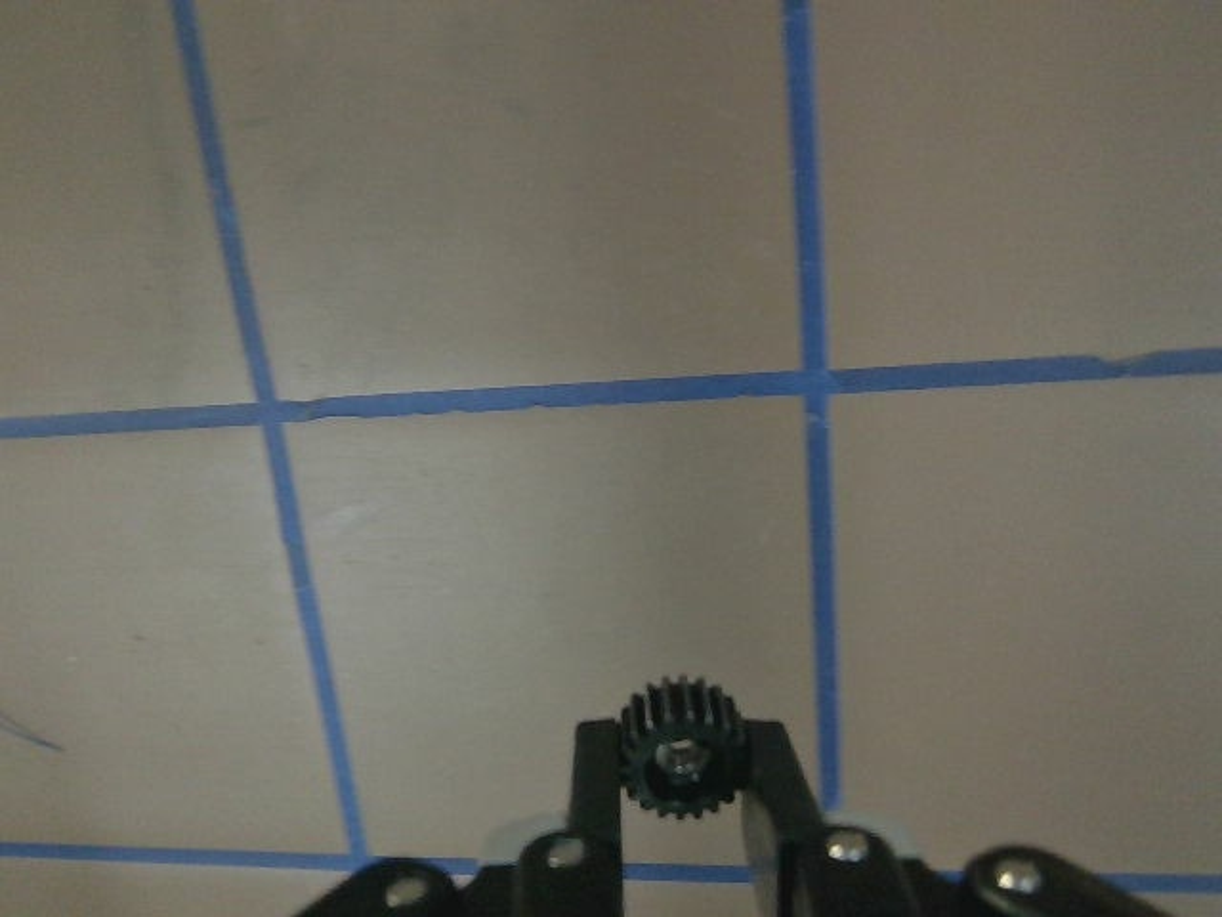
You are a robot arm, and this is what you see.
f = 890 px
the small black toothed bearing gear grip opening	0.8 in
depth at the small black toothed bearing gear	5.5 in
